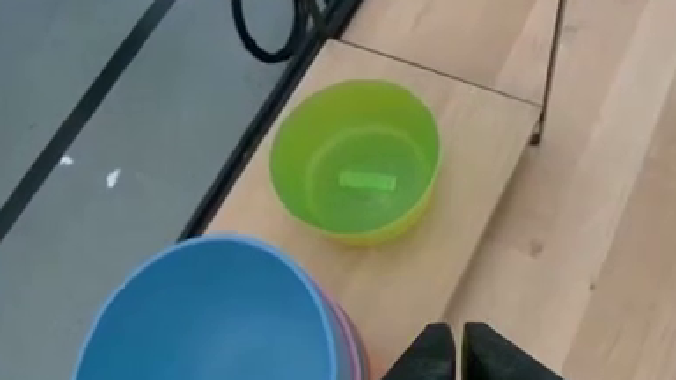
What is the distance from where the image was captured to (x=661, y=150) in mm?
441

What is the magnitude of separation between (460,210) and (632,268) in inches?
5.52

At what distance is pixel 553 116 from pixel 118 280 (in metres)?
1.305

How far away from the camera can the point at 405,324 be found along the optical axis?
384mm

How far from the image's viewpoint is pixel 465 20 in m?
0.549

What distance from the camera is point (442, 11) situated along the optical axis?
0.560 m

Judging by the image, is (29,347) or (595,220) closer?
(595,220)

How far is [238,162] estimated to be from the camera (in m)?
0.511

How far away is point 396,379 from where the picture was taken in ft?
0.248

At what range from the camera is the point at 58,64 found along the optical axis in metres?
1.920

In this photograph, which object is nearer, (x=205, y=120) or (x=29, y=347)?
(x=29, y=347)

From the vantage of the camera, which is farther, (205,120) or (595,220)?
(205,120)

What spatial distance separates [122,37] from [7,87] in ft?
1.249

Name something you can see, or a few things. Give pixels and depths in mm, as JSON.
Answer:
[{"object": "single green bowl", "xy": [356, 157], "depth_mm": 448}]

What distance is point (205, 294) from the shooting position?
32.6 centimetres

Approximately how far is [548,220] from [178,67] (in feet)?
5.073

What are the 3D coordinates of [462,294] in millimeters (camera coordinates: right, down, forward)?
(96, 81, 428)

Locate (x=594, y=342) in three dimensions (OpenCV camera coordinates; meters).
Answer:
(0.186, 0.110, 0.387)
